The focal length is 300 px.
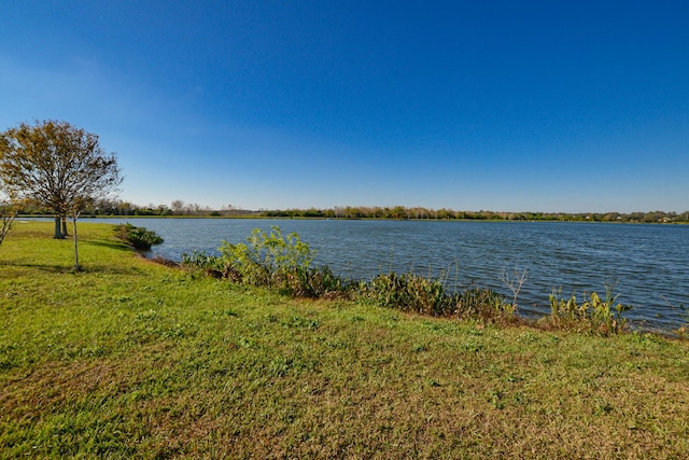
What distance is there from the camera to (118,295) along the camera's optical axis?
882cm

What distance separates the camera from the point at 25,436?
133 inches

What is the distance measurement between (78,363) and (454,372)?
634 centimetres

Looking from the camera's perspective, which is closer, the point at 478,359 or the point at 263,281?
the point at 478,359

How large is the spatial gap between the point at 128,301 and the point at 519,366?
9706mm

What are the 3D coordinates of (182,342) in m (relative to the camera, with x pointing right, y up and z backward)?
(-3.19, -2.21, -5.92)

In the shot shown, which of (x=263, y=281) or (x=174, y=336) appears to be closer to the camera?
(x=174, y=336)

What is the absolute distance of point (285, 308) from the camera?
880 centimetres

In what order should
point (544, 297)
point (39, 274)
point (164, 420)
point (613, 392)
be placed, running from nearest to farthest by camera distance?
point (164, 420) → point (613, 392) → point (39, 274) → point (544, 297)

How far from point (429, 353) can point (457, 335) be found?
1.61 metres

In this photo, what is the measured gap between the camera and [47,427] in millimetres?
3514

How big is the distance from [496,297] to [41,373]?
10.9 metres

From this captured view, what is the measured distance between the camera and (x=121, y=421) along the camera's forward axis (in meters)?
3.69

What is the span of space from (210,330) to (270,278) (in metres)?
5.17

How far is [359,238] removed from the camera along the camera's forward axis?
38.6 metres

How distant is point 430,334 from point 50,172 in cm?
2775

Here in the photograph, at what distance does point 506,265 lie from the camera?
2072 cm

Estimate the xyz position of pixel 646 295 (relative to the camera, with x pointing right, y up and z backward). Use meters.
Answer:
(13.84, -3.01, -13.76)

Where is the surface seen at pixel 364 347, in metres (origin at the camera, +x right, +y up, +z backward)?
(0.41, -2.41, -6.17)

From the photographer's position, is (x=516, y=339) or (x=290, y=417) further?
(x=516, y=339)

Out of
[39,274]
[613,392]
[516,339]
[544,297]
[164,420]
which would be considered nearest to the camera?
[164,420]

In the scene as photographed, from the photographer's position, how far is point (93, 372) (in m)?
4.72

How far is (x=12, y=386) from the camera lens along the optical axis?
4289 millimetres
